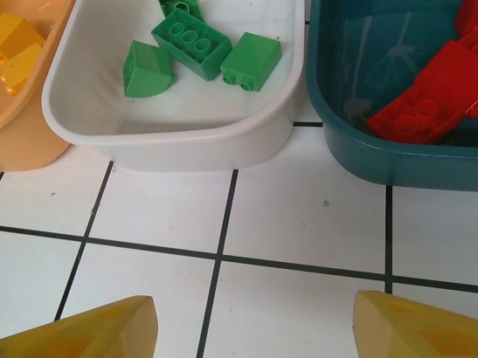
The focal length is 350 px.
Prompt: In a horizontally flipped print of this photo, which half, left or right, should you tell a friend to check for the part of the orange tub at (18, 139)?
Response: Right.

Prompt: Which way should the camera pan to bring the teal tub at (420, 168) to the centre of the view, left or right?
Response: Right.

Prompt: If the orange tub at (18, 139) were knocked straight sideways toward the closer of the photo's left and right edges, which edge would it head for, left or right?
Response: Left.

